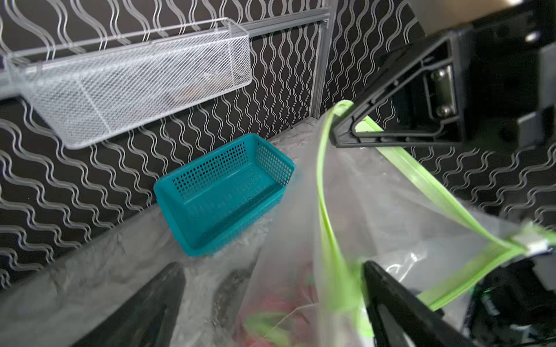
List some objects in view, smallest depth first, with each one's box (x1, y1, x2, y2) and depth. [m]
white wire mesh basket: [4, 18, 252, 149]; 0.304 m
teal plastic basket: [154, 134, 295, 256]; 0.616 m

